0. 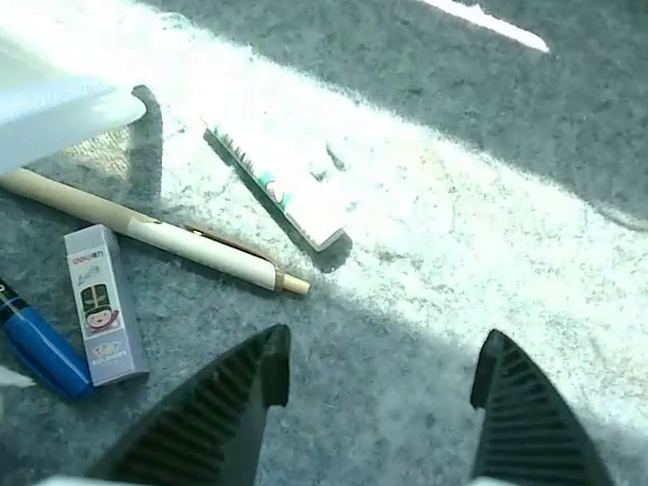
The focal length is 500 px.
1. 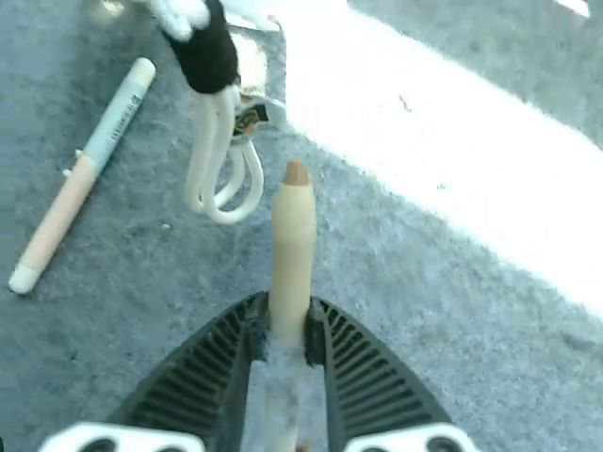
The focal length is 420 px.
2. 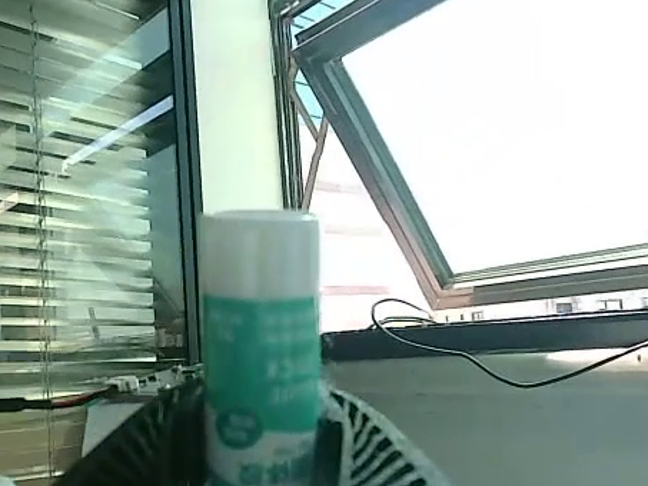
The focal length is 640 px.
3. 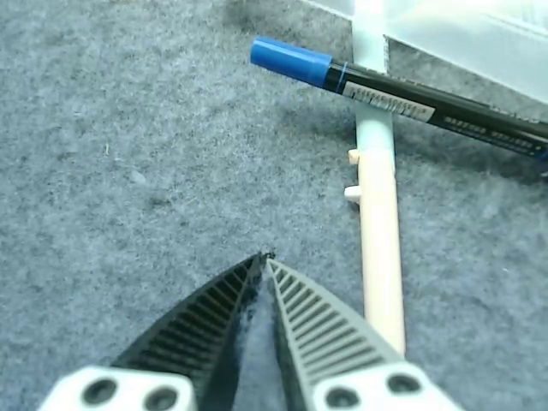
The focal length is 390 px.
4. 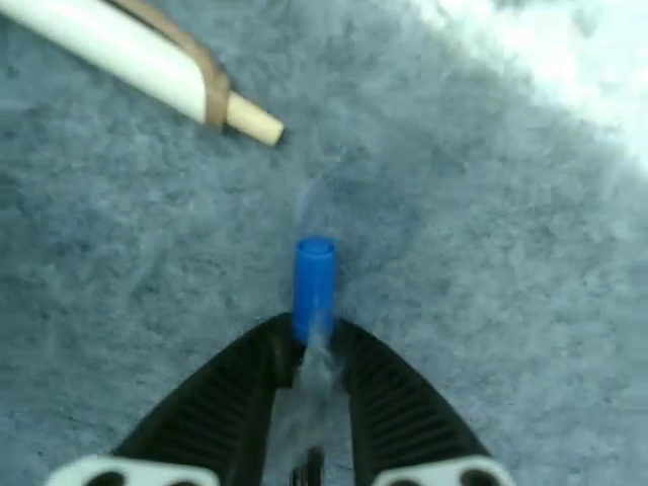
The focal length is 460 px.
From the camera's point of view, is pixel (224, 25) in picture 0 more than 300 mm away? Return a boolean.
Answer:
False
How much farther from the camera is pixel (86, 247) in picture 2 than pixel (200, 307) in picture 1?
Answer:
504 mm.
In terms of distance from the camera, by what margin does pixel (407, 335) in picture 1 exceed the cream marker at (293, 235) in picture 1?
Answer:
~111 mm.
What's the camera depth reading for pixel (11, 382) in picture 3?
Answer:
~150 mm.
